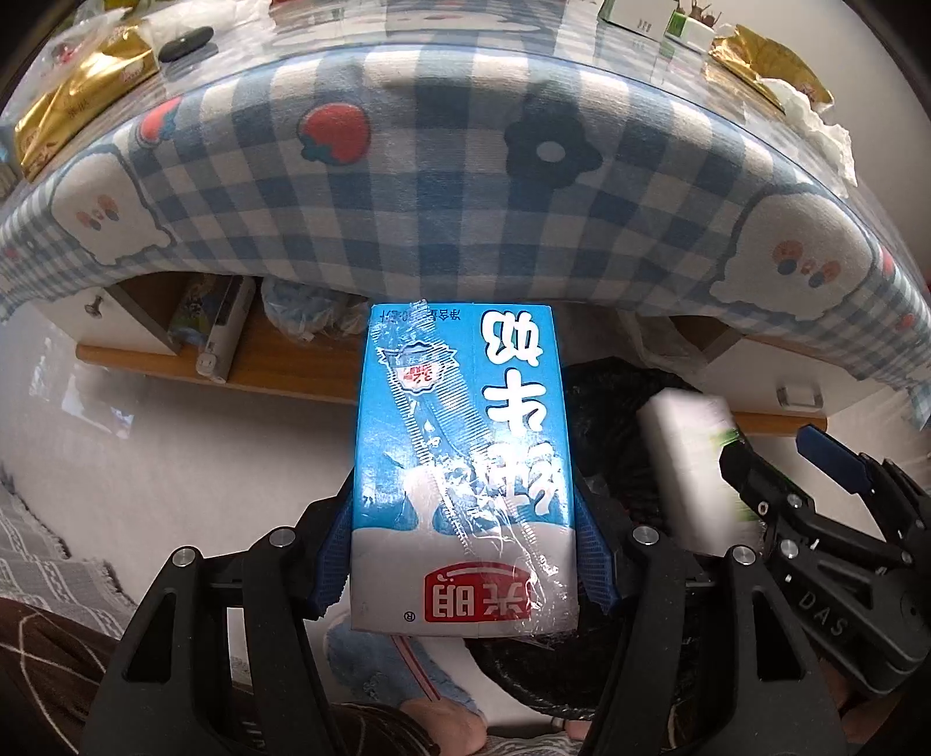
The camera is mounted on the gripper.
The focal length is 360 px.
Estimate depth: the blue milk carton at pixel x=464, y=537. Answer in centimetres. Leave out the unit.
9.0
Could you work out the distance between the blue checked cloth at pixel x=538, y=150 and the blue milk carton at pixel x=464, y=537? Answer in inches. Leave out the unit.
4.4
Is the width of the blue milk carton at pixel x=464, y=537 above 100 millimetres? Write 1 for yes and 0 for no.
0
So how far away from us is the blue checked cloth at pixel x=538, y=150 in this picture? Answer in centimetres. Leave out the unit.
8.7
